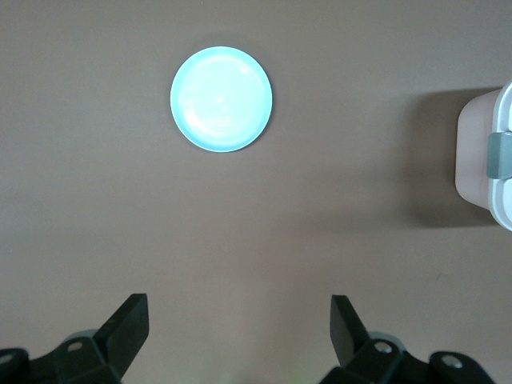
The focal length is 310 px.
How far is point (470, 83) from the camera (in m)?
0.552
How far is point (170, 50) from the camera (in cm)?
56.3
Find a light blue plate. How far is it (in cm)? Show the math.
Pixel: (222, 98)
Edges: (221, 46), (221, 152)
Span in pixels = 152 - 46 = 106 px
Actual span ~ 18.6 cm
Distance from the camera = focal length * actual span / span in pixels = 310 * 18.6 / 106 = 54.4 cm
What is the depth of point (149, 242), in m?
0.628
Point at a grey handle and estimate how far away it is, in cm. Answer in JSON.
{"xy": [500, 156], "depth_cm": 42.3}
